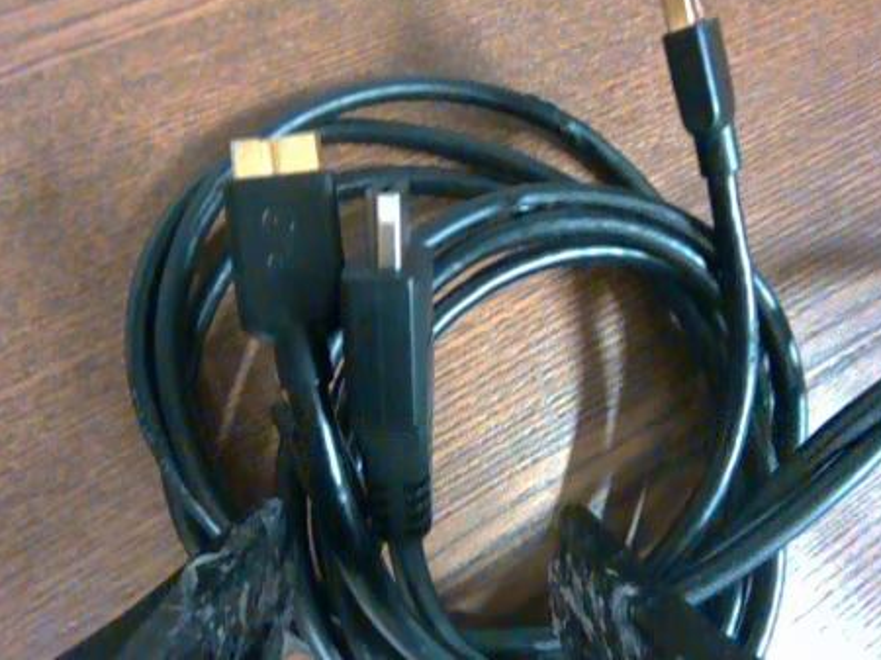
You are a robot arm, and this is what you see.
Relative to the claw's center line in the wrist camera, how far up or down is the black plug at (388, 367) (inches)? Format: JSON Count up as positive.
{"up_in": 1.1}

